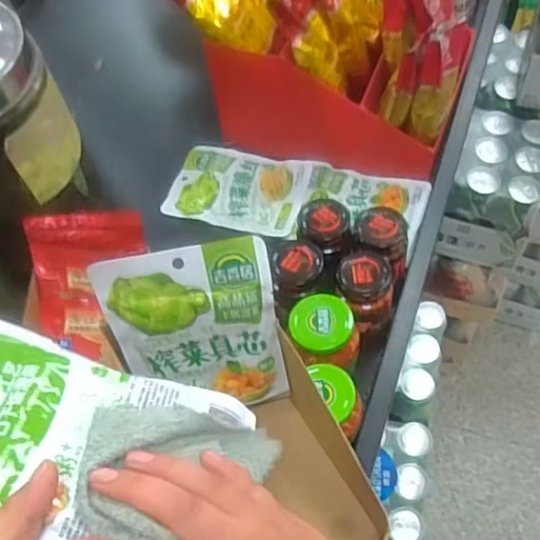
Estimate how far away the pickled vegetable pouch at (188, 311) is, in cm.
50.4
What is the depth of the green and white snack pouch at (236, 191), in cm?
84.8
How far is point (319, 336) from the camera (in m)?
0.611
